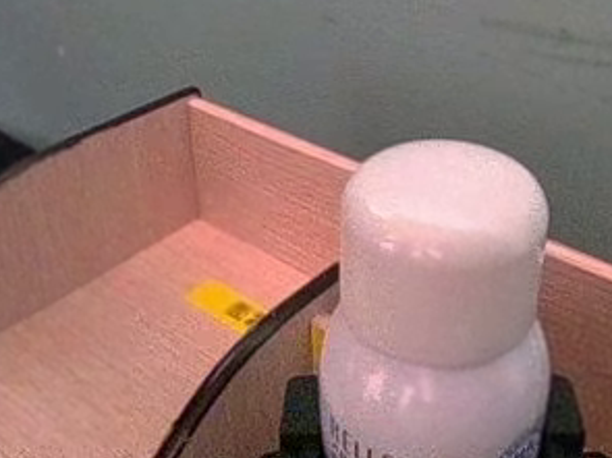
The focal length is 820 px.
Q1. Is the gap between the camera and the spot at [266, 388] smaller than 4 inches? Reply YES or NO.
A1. NO

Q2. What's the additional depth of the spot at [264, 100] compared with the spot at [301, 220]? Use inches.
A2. It's 4.4 inches deeper.

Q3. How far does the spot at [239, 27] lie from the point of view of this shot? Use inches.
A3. 15.5 inches or so.

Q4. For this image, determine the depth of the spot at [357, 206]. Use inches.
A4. I'd say 4.8 inches.

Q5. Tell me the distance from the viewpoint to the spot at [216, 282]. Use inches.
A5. That's 12.0 inches.

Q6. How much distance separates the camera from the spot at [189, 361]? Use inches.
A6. Looks like 10.7 inches.

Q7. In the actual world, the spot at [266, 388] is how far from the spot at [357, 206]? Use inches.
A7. Close to 4.2 inches.

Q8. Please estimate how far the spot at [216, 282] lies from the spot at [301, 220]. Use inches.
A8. Around 1.5 inches.

